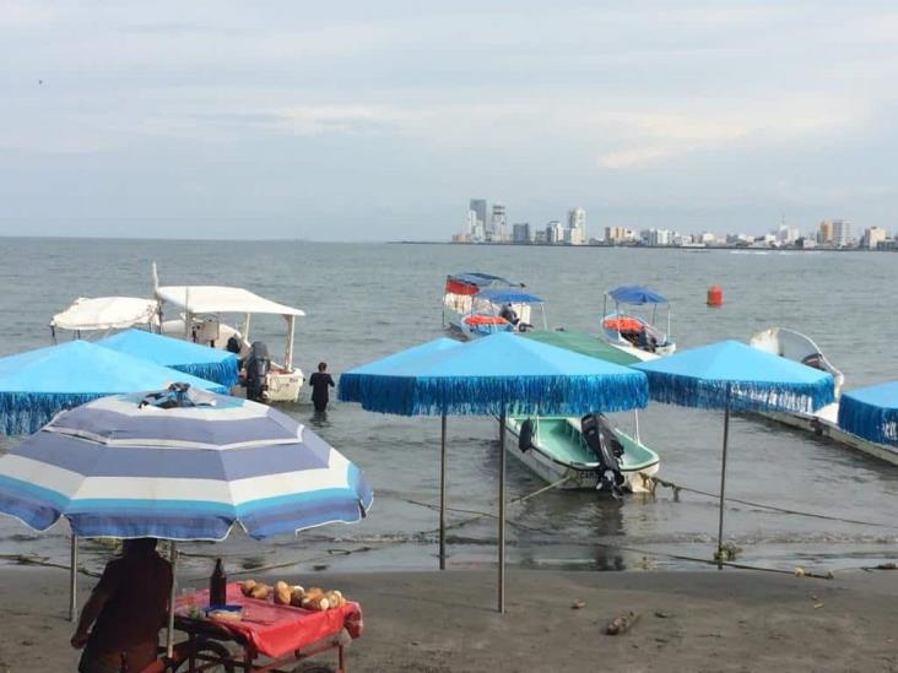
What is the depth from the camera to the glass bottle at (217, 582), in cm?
692.6
